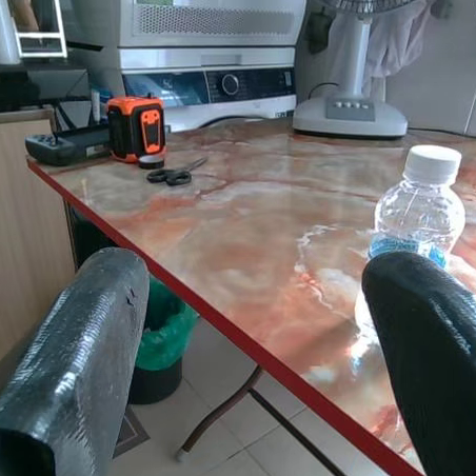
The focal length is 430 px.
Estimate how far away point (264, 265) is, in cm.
39.6
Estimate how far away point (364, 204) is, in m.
0.529
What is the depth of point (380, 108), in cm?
85.6
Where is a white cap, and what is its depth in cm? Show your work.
Location: (431, 163)
Edges: (407, 159), (458, 169)
Size in pixels = sqrt((458 - 407)**2 + (169 - 159)**2) = 52 px
Actual size ~ 2.9 cm
Distance from the camera = focal length * actual size / size in pixels = 430 * 2.9 / 52 = 24.0 cm
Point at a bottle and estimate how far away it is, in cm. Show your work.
Location: (419, 215)
Edges: (380, 198), (464, 213)
Size in pixels = sqrt((464 - 380)**2 + (213 - 198)**2) = 85 px
Actual size ~ 5.2 cm
Distance from the camera = focal length * actual size / size in pixels = 430 * 5.2 / 85 = 26.3 cm
